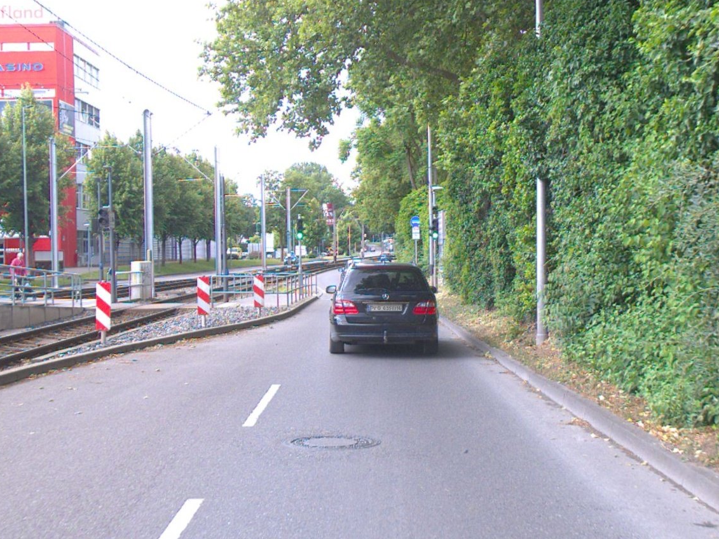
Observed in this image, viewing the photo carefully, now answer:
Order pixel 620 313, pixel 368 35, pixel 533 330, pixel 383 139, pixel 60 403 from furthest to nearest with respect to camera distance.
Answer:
pixel 383 139 → pixel 368 35 → pixel 533 330 → pixel 620 313 → pixel 60 403

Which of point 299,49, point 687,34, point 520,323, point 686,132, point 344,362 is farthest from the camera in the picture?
point 299,49

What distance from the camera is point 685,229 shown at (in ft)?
25.3

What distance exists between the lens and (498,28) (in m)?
19.5

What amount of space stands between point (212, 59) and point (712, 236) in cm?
2218

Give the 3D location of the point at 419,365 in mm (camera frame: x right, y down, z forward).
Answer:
(891, 1335, 15033)

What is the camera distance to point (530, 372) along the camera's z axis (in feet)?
44.0

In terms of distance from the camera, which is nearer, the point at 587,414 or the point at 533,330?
the point at 587,414

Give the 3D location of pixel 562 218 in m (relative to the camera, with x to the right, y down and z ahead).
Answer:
(2.89, -0.69, 14.50)

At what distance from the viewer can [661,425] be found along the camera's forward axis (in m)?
8.51

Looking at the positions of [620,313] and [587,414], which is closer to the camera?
[587,414]

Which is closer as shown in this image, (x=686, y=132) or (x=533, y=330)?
(x=686, y=132)

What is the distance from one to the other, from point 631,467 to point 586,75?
577cm

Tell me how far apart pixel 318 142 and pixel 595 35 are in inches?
615

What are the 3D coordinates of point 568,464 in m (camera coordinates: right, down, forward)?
(1.59, 1.42, 7.78)

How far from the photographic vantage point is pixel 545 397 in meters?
11.6

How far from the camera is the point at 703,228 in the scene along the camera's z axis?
24.3 ft

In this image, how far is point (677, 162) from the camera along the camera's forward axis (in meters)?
7.85

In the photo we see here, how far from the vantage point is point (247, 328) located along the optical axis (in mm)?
22717

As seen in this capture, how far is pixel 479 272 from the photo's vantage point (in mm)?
25927

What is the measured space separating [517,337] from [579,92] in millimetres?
6039

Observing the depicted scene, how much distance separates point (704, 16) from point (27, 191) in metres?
69.8

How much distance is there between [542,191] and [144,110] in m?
29.1
